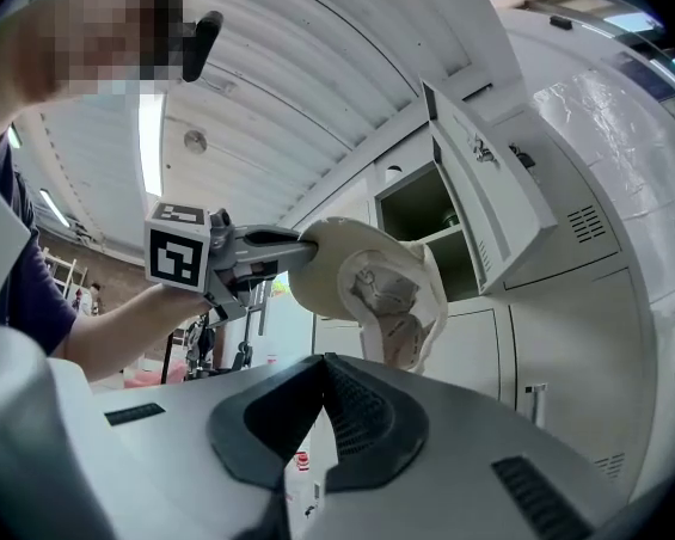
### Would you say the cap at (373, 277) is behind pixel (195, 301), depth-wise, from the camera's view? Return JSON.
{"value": true}

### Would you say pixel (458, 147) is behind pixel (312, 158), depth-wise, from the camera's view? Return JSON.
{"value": false}

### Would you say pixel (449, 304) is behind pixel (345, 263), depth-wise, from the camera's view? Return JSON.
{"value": true}

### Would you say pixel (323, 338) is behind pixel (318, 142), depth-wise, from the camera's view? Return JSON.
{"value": false}

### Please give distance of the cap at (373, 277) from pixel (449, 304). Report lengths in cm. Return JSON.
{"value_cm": 23.6}

